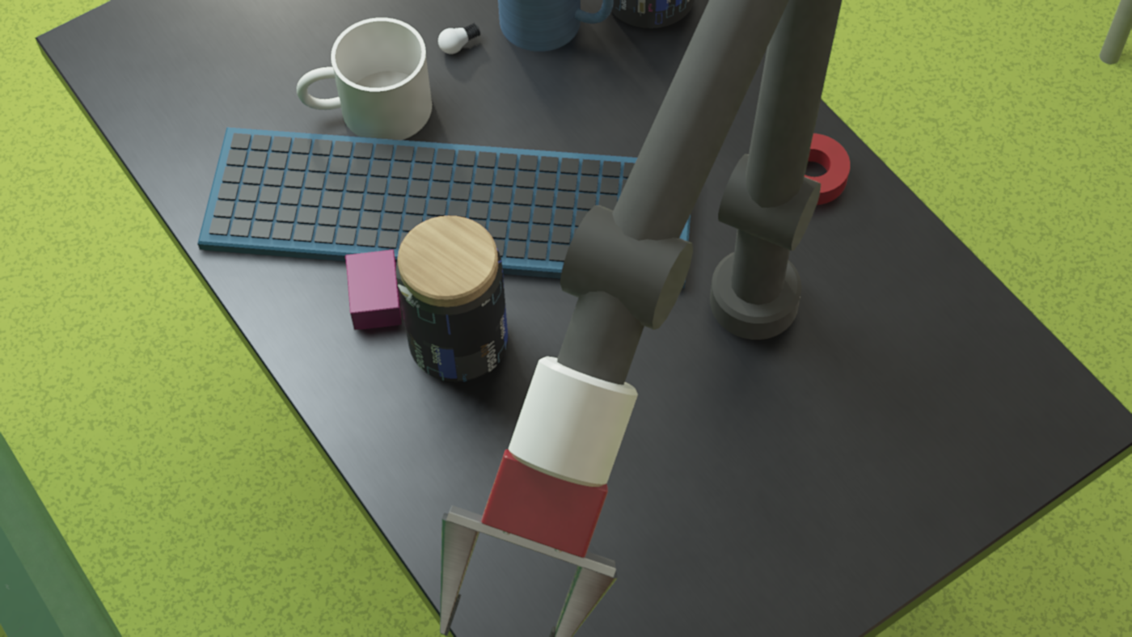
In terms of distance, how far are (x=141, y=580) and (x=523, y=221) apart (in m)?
0.793

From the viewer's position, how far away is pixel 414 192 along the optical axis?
1.551 m

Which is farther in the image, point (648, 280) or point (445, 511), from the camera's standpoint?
point (445, 511)

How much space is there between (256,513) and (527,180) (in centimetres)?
72.3

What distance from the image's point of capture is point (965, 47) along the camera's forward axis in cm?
244.2

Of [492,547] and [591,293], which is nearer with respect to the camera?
[591,293]

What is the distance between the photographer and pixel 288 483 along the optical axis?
2.104m

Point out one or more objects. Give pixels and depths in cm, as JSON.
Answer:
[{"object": "bulb", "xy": [458, 38], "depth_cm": 163.9}, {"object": "block", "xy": [373, 290], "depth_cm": 148.3}]

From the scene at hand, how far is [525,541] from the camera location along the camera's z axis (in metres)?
1.074

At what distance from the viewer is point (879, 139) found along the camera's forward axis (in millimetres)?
2361

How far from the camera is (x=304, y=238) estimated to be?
1.527 m

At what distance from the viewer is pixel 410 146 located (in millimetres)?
1577

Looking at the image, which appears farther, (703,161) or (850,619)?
(850,619)

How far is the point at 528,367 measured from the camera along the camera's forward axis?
1476mm

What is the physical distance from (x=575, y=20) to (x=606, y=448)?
27.25 inches

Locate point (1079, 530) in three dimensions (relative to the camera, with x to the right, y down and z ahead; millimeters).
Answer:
(613, 253, 2058)

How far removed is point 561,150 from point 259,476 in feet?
2.374

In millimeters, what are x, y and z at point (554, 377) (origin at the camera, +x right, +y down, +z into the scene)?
(-7, 36, 1053)
